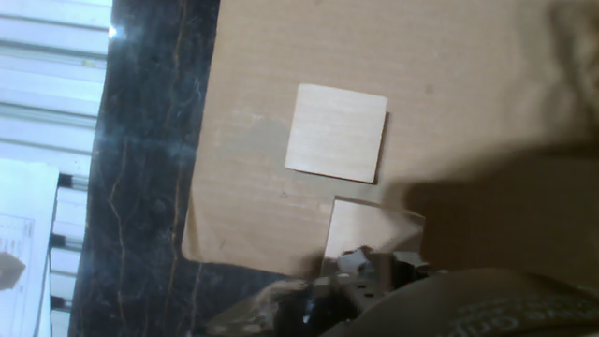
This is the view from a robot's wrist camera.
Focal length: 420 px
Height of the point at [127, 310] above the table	0.0 centimeters
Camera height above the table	29.1 centimeters
